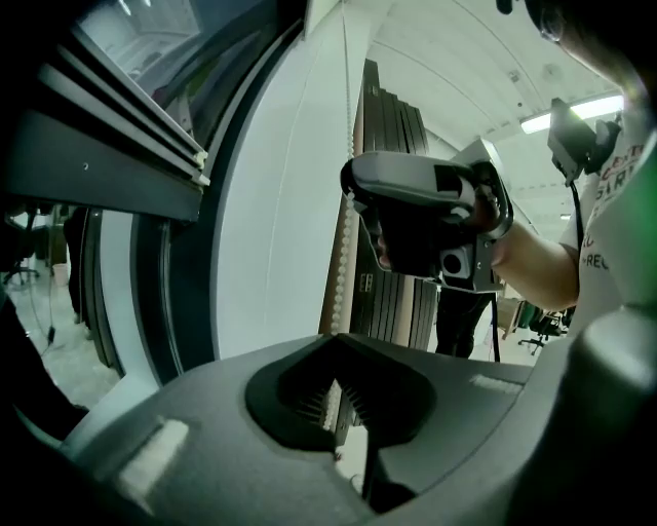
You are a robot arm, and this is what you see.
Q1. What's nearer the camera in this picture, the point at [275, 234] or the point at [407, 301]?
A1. Comparing the point at [275, 234] and the point at [407, 301], the smaller distance from the camera belongs to the point at [275, 234].

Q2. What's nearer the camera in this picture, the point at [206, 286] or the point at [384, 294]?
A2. Comparing the point at [206, 286] and the point at [384, 294], the smaller distance from the camera belongs to the point at [206, 286].

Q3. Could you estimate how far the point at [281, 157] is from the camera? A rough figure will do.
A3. From where the picture was taken, the point at [281, 157] is about 0.29 metres away.

